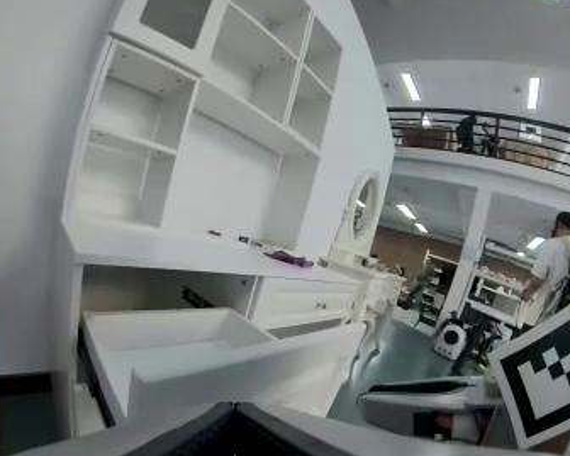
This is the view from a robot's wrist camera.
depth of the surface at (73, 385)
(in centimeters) 27.6 centimeters.
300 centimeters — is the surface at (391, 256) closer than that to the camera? No.
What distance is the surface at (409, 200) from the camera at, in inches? 226.3 inches.
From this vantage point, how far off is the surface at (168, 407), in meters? 0.134 meters.
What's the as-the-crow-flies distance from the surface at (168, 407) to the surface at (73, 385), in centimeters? 32.8 centimeters.
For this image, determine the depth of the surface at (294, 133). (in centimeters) 109.6 centimeters.
